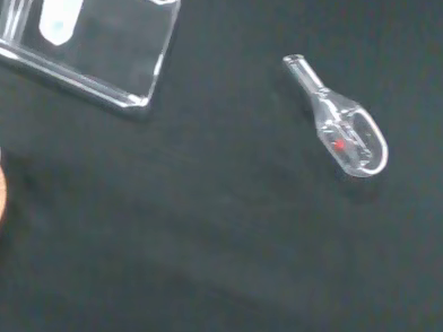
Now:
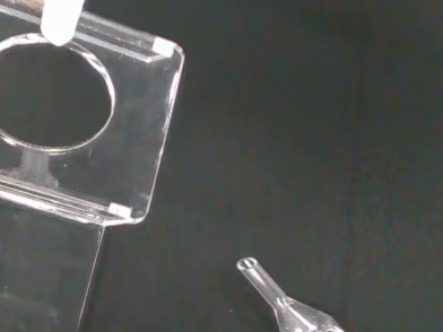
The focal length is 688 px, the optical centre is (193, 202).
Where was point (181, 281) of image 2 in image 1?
[237, 62]
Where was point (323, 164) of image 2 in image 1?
out of view
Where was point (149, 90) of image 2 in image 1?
out of view
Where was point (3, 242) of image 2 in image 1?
[94, 1]
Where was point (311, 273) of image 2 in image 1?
[341, 78]
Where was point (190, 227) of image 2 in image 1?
[245, 23]
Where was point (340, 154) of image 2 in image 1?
out of view
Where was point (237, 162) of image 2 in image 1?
out of view
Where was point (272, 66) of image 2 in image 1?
out of view
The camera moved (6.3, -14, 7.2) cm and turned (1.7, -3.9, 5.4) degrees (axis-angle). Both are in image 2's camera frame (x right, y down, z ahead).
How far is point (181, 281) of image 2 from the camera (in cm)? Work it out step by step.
In image 1: (237, 62)
Lens distortion: small
With the camera's turn undone = (237, 62) rotated by (-1.7, 3.9, -5.4) degrees = (271, 77)
Disparity in y = 77 − 281 = -204 px
Pixels from centre = 77 − 202 = -125 px
Depth = (focal length × move down − pixels from centre × move ahead) ÷ disparity = (688 × (-14) − (-125) × 7.2) ÷ (-204) = (-9632 − (-900)) ÷ (-204) = -8732 ÷ (-204) = 42.8 cm
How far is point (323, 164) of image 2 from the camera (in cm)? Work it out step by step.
In image 1: out of view, so can't triangulate
Estimated depth ≈ 49.4 cm
